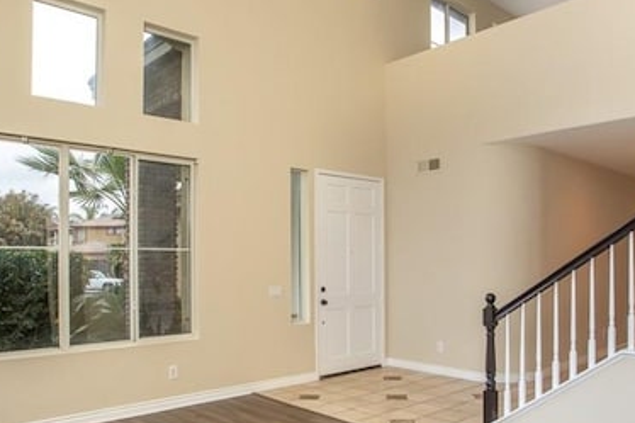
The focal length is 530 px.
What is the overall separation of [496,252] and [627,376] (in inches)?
128

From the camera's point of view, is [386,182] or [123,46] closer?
[123,46]

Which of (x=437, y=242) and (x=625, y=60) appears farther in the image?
(x=437, y=242)

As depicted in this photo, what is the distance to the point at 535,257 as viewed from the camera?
6187mm

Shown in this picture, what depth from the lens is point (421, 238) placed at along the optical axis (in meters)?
6.70

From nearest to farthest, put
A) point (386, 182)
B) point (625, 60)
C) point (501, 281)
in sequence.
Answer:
point (625, 60)
point (501, 281)
point (386, 182)

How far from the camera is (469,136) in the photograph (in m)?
6.27

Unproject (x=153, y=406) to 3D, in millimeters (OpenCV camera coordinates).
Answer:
(-1536, 1850, 4930)

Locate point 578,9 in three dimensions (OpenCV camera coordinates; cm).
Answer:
(259, -198, 529)

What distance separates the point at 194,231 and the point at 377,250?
257 centimetres

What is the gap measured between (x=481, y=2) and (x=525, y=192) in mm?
4384

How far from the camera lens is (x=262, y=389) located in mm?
5638

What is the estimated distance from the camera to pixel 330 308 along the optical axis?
6.36 meters

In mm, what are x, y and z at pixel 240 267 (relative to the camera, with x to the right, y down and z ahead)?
(-811, 614, 5674)

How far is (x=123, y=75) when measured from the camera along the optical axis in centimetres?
516

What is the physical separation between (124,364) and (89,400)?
0.41 metres

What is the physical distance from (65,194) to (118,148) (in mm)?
628

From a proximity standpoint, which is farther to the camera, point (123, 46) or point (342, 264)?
point (342, 264)

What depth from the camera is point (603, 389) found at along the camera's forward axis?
2.91 meters

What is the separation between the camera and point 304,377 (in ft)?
19.8

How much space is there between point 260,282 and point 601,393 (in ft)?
12.2

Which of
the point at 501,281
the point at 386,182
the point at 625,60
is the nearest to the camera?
the point at 625,60

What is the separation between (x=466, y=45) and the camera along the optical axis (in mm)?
6374
